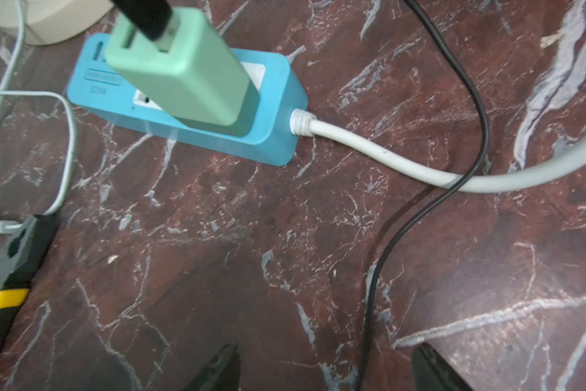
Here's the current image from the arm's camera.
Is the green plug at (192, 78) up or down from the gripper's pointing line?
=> up
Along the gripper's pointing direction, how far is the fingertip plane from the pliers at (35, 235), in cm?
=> 11.9
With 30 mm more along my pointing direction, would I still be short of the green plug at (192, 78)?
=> yep
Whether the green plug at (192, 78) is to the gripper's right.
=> nope
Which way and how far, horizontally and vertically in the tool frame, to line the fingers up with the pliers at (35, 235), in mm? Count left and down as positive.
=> [+249, +23]
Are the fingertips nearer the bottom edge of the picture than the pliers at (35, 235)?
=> yep
